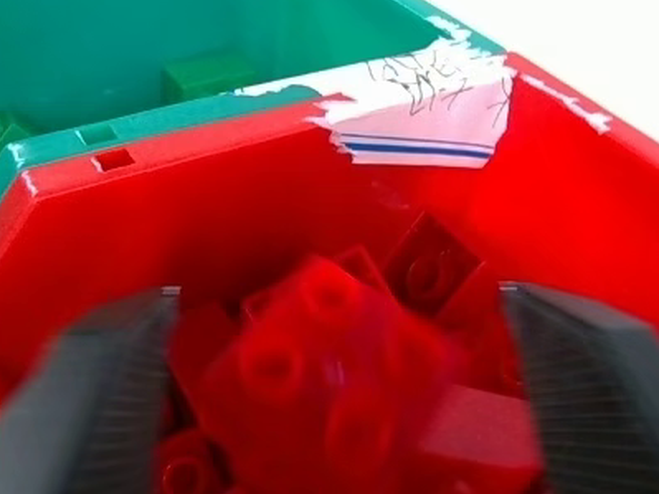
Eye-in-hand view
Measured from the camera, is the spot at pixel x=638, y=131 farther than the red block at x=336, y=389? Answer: Yes.
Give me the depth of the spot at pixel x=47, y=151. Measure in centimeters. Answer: 12.9 centimeters.
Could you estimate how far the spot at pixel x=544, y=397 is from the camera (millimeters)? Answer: 89 millimeters.
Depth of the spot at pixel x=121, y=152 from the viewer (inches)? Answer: 5.2 inches.
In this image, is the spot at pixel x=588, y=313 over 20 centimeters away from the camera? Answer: No.
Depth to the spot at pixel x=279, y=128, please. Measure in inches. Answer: 5.7 inches.
